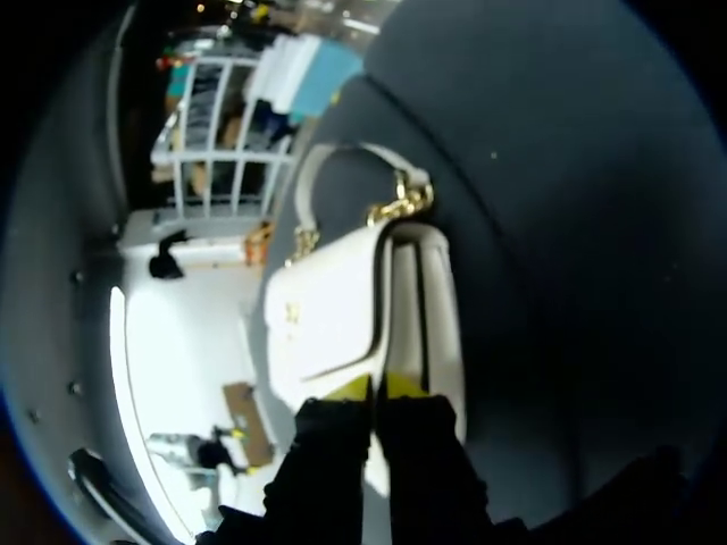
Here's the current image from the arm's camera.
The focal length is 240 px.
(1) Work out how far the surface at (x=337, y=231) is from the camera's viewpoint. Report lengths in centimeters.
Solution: Roughly 21.5 cm.
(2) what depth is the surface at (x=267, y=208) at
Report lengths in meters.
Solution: 3.281 m from the camera.
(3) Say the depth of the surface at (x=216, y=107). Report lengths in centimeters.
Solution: Roughly 146.4 cm.
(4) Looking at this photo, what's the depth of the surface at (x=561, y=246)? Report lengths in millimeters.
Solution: That's 74 mm.
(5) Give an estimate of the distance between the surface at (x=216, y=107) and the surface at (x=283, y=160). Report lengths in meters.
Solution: About 1.154 m.
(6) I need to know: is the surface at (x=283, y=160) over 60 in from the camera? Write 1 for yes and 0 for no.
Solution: 1
